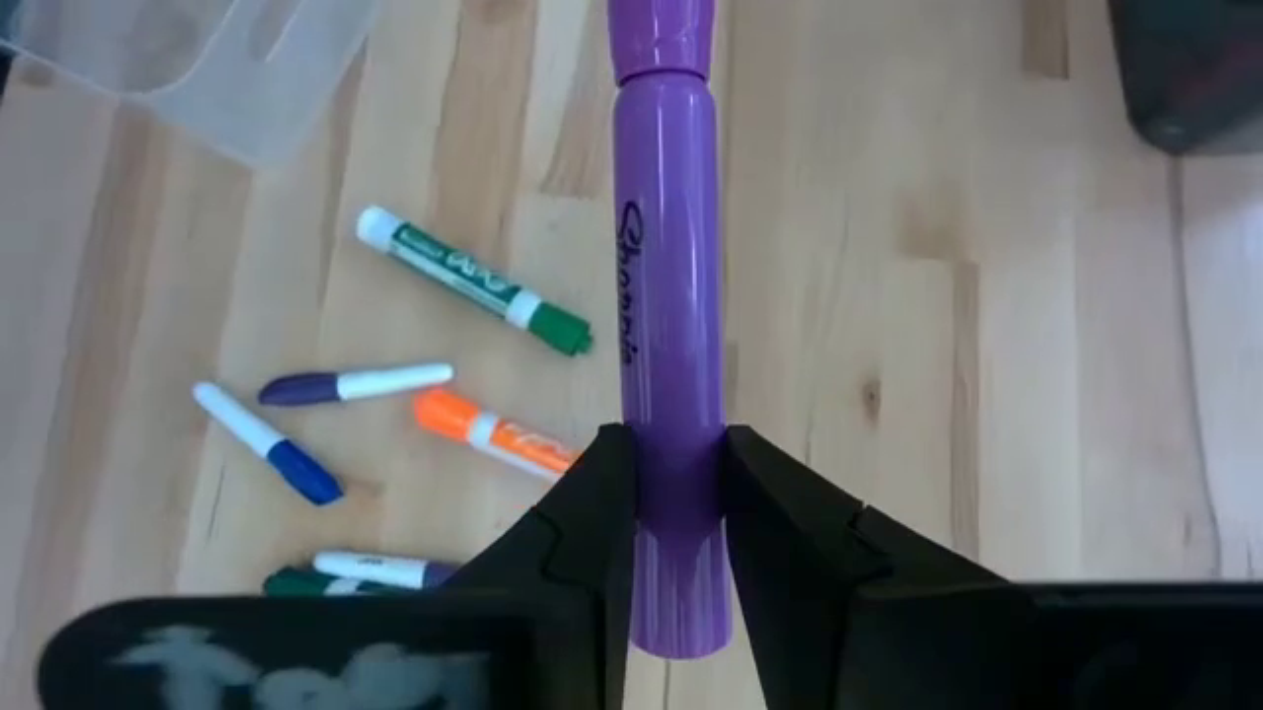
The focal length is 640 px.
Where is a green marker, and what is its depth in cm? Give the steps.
Pixel: (383, 229)
Edges: (360, 217), (589, 345)
Apparent size = √((589 − 360)² + (345 − 217)²) = 262 px
True size ≈ 12.4 cm
Distance from the camera = focal length × true size / apparent size = 640 × 12.4 / 262 = 30.3 cm
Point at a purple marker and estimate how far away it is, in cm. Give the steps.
Pixel: (685, 160)
Edges: (621, 330), (719, 327)
Apparent size = √((719 − 621)² + (330 − 327)²) = 98 px
True size ≈ 1.6 cm
Distance from the camera = focal length × true size / apparent size = 640 × 1.6 / 98 = 10.4 cm
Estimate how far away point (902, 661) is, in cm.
5.0
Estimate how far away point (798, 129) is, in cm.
31.0
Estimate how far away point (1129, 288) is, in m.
0.291
